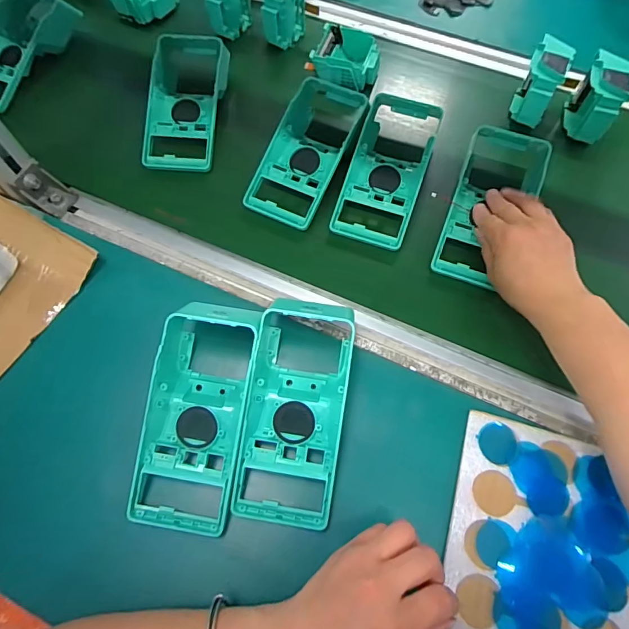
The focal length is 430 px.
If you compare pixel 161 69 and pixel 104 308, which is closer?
pixel 104 308

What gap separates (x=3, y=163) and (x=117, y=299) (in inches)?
7.12

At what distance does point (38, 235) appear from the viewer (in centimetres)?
45.9

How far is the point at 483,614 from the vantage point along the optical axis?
0.321m

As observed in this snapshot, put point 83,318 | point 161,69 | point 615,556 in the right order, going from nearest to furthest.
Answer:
point 615,556 → point 83,318 → point 161,69

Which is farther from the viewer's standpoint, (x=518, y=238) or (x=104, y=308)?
(x=104, y=308)

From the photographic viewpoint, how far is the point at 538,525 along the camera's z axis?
0.343 m

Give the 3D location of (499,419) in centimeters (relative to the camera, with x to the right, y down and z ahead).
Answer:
(16.3, 9.3, 37.8)

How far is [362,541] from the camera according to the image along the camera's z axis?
0.970 feet

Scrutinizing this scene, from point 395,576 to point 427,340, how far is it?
0.216 meters

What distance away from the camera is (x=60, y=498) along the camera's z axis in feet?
1.464

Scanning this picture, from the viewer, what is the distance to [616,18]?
64.6cm

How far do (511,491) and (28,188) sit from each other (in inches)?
22.25

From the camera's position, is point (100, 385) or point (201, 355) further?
point (100, 385)

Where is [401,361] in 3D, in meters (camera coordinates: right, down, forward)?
(0.084, 0.045, 0.412)

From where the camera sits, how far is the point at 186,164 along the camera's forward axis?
50.7 centimetres

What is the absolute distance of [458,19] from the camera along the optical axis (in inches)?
24.95

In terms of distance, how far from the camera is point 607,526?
34.5 cm

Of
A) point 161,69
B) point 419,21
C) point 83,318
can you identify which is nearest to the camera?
point 83,318

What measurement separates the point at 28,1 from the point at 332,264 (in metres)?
0.589

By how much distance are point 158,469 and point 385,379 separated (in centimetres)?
21.0

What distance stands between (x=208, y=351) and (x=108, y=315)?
118mm

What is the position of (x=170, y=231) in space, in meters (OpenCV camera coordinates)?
(-0.160, -0.092, 0.478)
